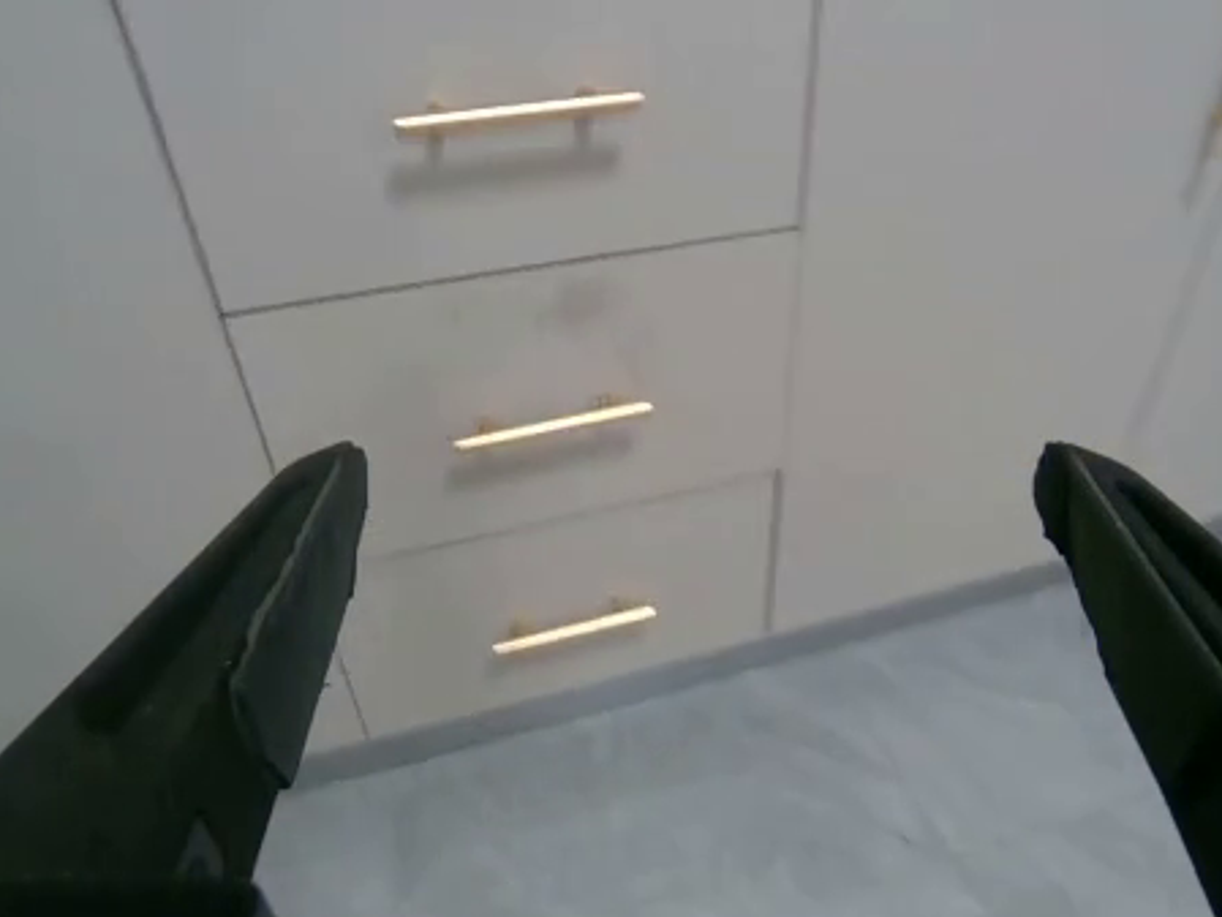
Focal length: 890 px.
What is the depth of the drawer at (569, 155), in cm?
60.7
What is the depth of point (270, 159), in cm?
54.6
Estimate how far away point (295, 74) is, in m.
0.52
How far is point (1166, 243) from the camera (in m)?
0.88
